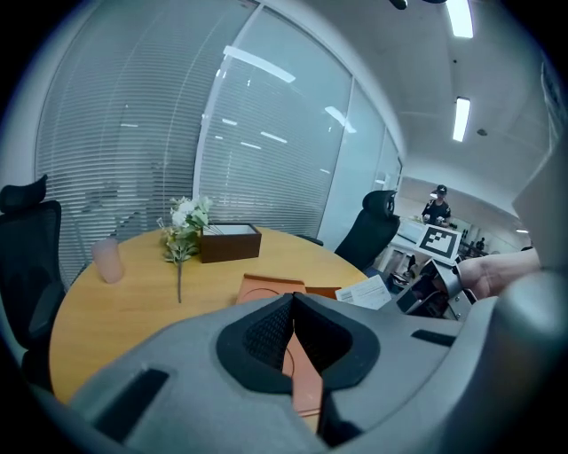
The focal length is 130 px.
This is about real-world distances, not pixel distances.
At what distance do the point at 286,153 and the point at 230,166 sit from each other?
0.39 m

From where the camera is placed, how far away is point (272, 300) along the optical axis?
94 millimetres

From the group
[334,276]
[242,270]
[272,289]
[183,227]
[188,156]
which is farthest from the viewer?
[188,156]

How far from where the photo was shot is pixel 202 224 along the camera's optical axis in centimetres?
37.5

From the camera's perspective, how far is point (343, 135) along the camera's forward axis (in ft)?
3.56

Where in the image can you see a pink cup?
(107, 260)

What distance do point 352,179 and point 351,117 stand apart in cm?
67.9

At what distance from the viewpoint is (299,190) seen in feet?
3.39

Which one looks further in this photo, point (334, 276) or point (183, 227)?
point (334, 276)

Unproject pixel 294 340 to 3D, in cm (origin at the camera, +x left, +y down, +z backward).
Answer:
(-1.1, 16.8, -16.2)

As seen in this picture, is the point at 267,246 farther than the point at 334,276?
Yes

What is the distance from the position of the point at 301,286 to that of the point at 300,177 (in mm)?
880

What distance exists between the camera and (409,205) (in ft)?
10.12

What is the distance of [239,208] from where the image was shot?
809 millimetres

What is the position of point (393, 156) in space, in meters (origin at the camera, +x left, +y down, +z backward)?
(-2.137, -1.416, -2.072)

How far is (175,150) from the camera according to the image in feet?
1.63

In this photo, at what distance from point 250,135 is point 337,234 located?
142.5cm

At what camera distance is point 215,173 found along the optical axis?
655mm
